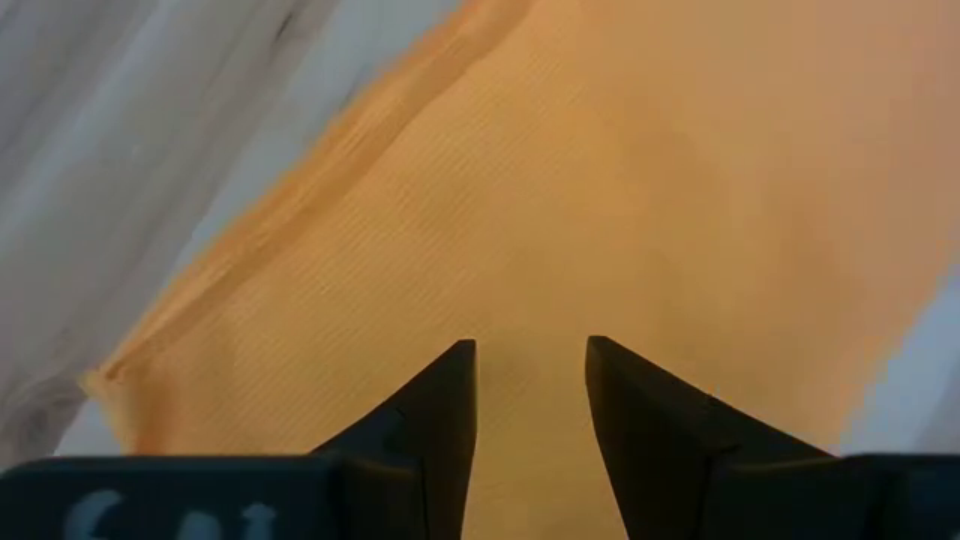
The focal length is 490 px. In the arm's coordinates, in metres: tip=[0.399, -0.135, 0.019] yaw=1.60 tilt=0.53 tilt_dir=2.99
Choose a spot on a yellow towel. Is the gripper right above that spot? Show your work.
Yellow towel: at (645, 171)
Where the gripper would land: (514, 360)
Gap right in the picture ≈ 0.039 m
Gap up in the picture ≈ 0.053 m
Picture right, in the arm's axes = (cos(yaw), sin(yaw)) = (cos(1.60), sin(1.60)) = (-0.029, 1.000)
Picture up, in the arm's axes = (-sin(yaw), cos(yaw)) = (-1.000, -0.029)
Move = gap right × picture right + gap up × picture up = 0.039 × (-0.029, 1.000) + 0.053 × (-1.000, -0.029) = (-0.054, 0.037) m
Target = tip + move = (0.399, -0.135) + (-0.054, 0.037) = (0.345, -0.098) m
Length of the move = √((-0.054)² + 0.037²) = 0.065 m
Lined up (within 0.02 m)? 0.065 ≥ 0.02, so no
